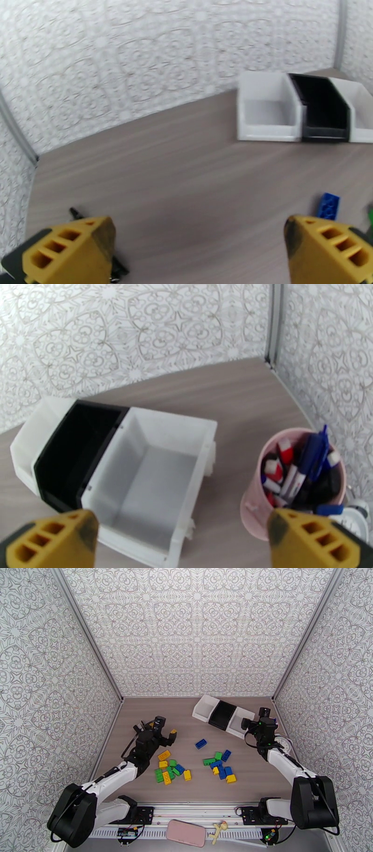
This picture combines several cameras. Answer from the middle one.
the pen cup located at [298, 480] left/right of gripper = right
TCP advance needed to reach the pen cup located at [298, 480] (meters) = 0.059
